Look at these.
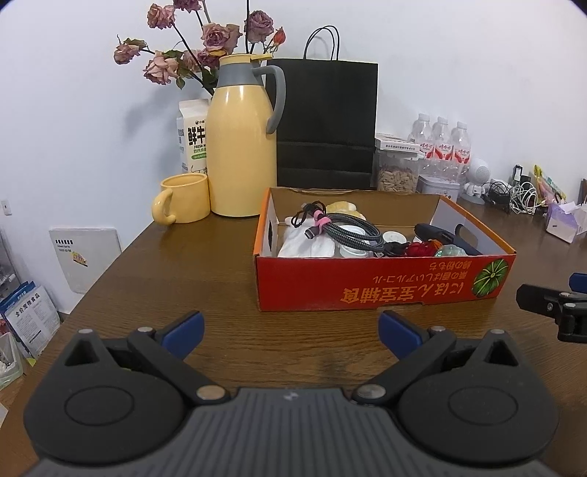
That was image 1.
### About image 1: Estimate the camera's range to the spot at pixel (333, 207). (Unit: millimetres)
429

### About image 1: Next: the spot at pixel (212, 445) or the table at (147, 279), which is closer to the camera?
spot at pixel (212, 445)

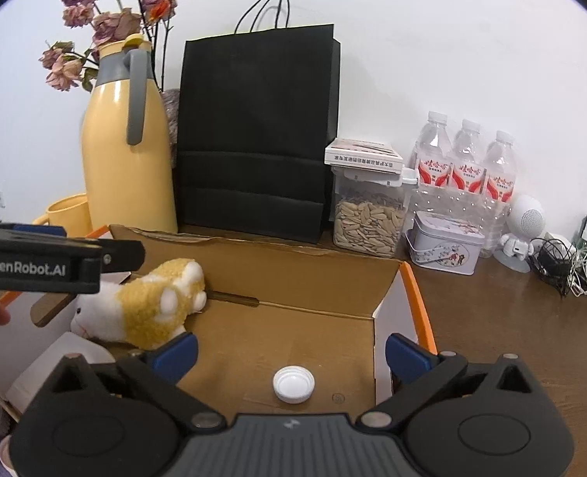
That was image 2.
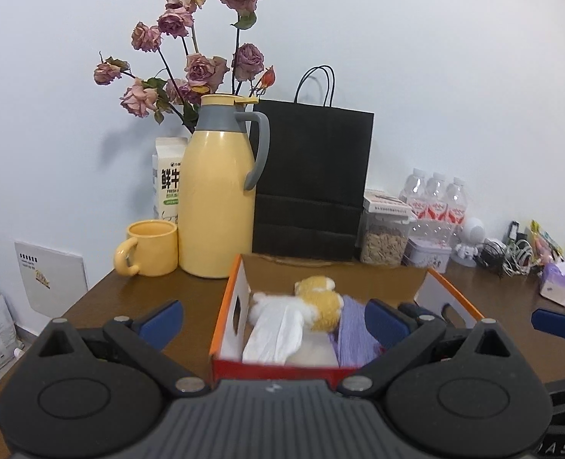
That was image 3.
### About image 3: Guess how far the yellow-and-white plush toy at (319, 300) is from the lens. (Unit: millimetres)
350

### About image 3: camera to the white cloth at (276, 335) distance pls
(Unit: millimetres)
281

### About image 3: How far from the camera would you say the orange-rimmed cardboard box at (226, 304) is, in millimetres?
291

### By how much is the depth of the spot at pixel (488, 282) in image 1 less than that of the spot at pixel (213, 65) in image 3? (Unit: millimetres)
147

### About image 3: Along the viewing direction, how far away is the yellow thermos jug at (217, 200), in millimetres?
447

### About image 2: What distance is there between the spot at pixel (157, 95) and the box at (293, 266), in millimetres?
308

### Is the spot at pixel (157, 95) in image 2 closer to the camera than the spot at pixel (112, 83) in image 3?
yes

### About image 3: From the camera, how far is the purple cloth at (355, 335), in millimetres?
324

